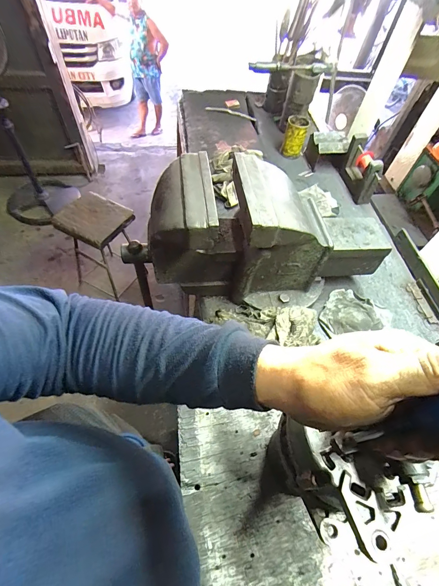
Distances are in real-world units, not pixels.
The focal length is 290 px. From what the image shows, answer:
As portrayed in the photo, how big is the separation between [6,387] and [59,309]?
0.07 metres

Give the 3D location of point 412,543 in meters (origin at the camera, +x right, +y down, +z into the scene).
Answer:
(0.298, 0.384, 0.425)

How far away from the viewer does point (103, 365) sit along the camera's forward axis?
273 millimetres

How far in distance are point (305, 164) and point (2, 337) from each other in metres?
1.06

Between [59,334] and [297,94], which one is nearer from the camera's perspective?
[59,334]

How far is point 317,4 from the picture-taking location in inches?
39.26

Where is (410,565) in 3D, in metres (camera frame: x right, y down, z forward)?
(0.284, 0.404, 0.412)

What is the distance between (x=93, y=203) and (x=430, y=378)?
55.25 inches

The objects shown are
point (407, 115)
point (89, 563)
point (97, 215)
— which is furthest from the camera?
point (407, 115)

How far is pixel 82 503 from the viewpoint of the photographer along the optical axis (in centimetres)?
22.3

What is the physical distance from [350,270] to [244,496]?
1.702 ft

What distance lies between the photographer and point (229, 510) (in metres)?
0.44

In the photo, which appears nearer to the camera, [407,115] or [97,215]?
[97,215]

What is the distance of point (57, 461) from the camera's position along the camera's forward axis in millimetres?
234

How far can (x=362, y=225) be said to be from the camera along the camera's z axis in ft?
2.14

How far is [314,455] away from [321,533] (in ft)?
0.39

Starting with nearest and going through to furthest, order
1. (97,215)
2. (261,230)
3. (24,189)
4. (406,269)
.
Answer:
(261,230), (406,269), (97,215), (24,189)

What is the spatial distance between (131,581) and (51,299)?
240mm

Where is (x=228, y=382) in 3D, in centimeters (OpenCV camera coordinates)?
(0.8, 6.9, 22.6)

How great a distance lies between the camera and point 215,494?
45.6 cm

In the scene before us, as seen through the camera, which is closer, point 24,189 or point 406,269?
point 406,269

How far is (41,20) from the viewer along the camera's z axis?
1.29 m

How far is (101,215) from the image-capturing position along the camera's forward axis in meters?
1.29
